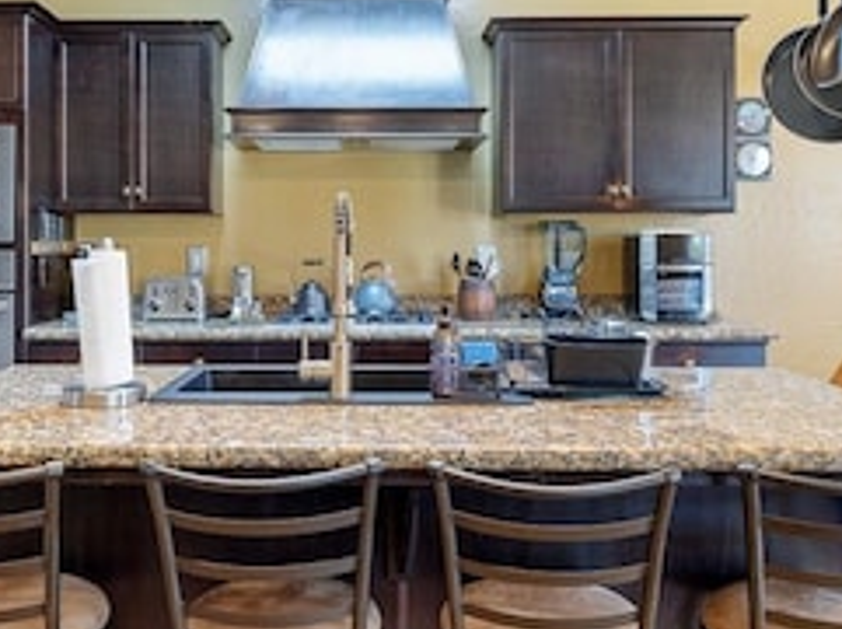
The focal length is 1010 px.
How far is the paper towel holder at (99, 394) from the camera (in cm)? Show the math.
Endpoints: (62, 393), (146, 395)
Actual span: about 18.8 cm
Span in pixels = sqrt((146 - 62)^2 + (395 - 393)^2) = 84 px
Depth = focal length * actual span / span in pixels = 1010 * 18.8 / 84 = 226.0 cm
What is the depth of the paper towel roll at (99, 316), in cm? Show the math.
Endpoints: (98, 243), (108, 390)
Actual span: about 32.8 cm
Span in pixels = sqrt((108 - 98)^2 + (390 - 243)^2) = 147 px
Depth = focal length * actual span / span in pixels = 1010 * 32.8 / 147 = 225.4 cm
